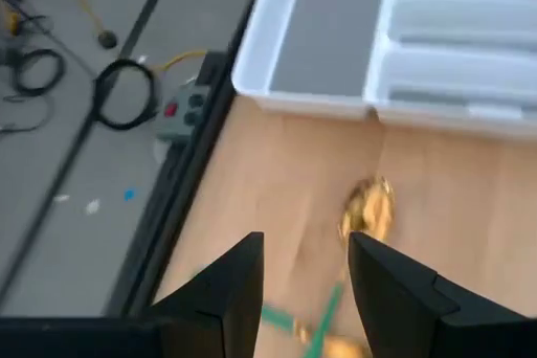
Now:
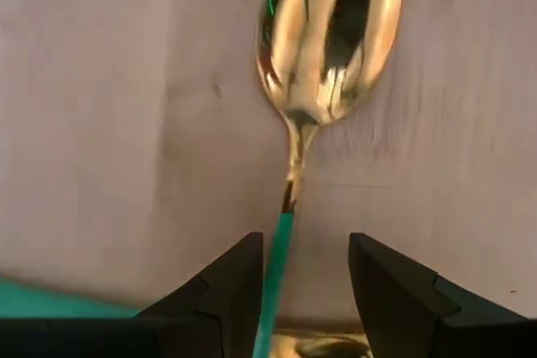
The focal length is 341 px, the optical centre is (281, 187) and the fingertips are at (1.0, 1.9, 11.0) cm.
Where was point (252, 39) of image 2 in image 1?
[338, 218]
